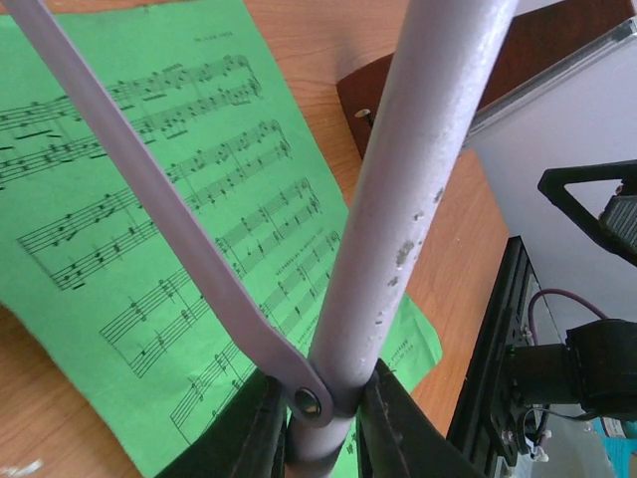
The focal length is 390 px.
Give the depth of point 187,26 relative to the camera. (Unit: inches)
8.8 inches.

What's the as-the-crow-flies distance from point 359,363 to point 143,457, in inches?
4.8 inches.

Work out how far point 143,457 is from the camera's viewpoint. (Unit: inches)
5.8 inches.

